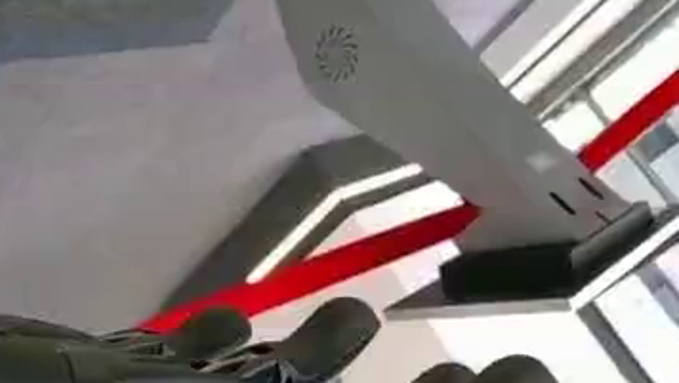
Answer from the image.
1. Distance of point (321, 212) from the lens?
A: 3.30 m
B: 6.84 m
A
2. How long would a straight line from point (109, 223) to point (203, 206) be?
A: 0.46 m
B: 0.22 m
A
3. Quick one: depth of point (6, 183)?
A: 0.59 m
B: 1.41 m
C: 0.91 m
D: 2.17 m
D
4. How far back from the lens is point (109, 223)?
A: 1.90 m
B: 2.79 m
B
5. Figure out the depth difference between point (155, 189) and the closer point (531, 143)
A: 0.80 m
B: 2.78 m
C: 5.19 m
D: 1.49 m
D
